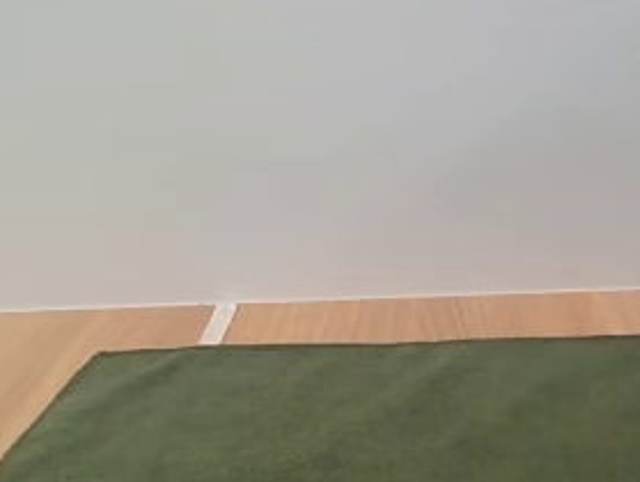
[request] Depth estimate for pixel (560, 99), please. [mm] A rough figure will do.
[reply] Approximately 437 millimeters.
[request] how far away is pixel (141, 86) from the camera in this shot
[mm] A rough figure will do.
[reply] Maybe 470 millimeters.
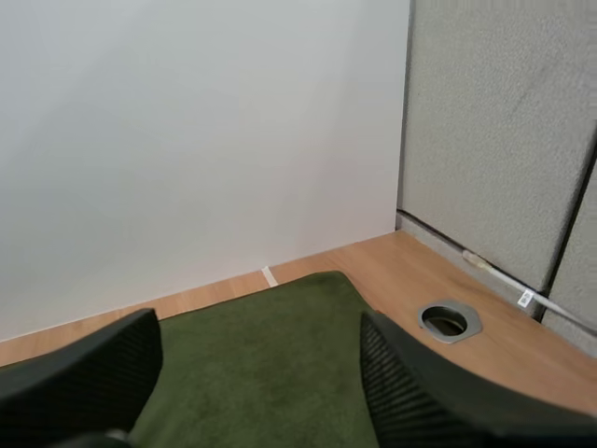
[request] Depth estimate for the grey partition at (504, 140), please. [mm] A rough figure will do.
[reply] Approximately 442 millimeters.
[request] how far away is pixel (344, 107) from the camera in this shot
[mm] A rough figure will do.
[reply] Maybe 525 millimeters.
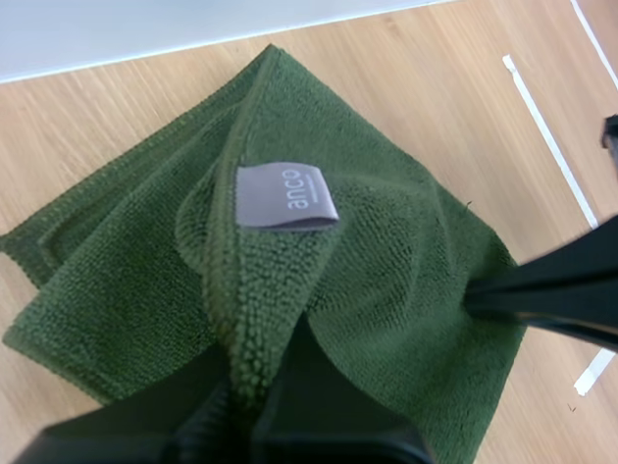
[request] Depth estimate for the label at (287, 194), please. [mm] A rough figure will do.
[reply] Approximately 112 millimeters.
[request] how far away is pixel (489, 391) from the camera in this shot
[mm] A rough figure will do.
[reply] Maybe 175 millimeters.
